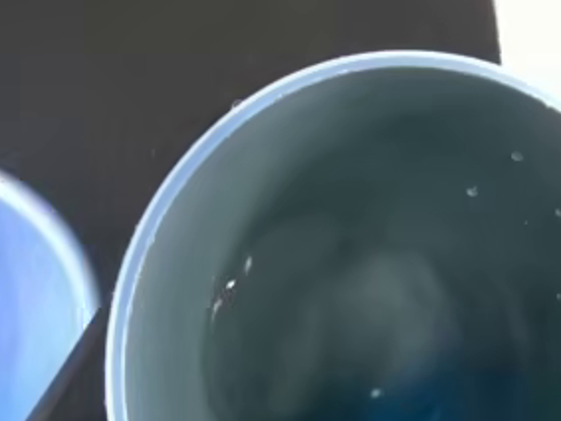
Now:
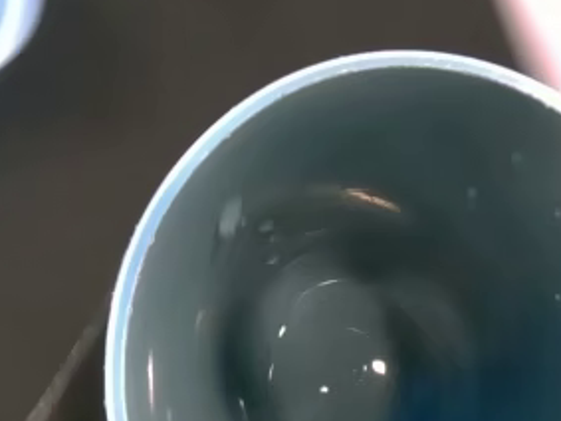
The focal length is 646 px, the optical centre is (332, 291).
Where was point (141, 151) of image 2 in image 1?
hidden
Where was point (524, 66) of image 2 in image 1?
hidden
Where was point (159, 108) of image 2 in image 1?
hidden
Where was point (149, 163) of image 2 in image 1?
out of view
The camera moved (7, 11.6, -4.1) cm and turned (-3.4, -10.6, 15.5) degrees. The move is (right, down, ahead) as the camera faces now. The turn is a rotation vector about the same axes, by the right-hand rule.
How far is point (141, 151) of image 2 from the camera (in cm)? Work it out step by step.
In image 1: hidden, so can't triangulate
Depth ≈ 31.5 cm
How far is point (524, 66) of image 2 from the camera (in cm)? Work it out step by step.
In image 1: hidden, so can't triangulate
Depth ≈ 47.9 cm
